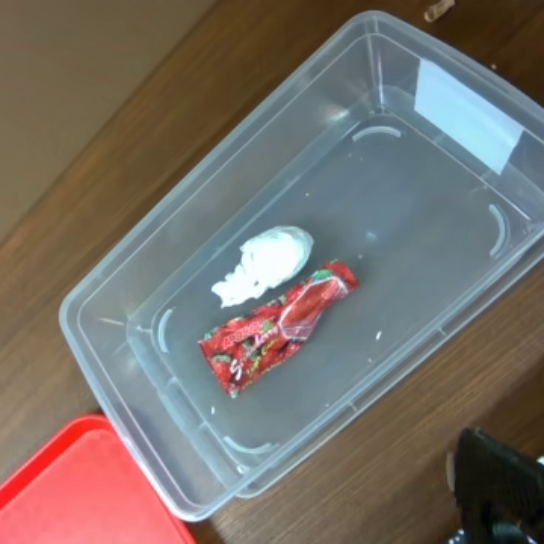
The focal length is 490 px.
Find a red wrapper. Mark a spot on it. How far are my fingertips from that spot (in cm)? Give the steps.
Where the fingertips would meet: at (215, 450), depth ≈ 9.5 cm
Red wrapper: at (259, 339), depth ≈ 39.4 cm
Forward = object depth - fingertip depth = 39.4 - 9.5 = 29.9 cm
Right of the fingertips ≈ 3.5 cm
Down from the fingertips ≈ 2.1 cm
Distance = √(forward² + right² + down²) = √(29.9² + 3.5² + 2.1²) = 30.2 cm
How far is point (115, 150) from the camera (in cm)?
52.1
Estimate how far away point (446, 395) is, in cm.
34.7
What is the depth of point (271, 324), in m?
0.391
